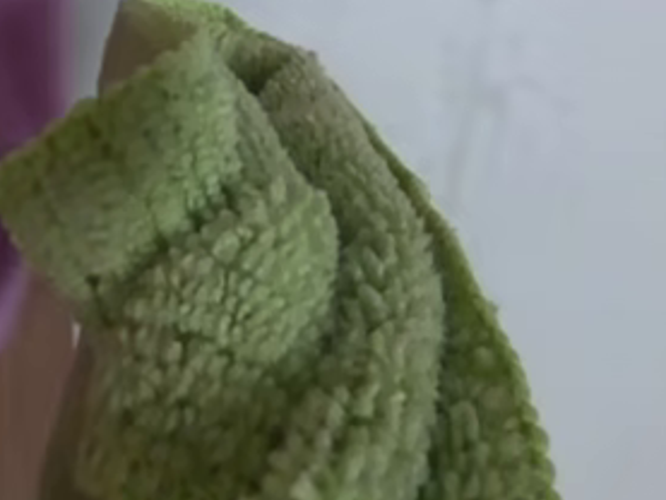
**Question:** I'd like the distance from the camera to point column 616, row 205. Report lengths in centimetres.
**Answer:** Approx. 32.5cm

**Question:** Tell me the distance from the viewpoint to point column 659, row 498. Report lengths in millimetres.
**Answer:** Approx. 409mm

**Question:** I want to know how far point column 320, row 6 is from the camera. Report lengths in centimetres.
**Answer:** Approx. 27.8cm

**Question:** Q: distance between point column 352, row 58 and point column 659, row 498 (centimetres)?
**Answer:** Approx. 28.2cm

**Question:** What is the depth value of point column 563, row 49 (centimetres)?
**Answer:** Approx. 29.0cm

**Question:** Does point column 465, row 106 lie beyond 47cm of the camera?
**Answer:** No

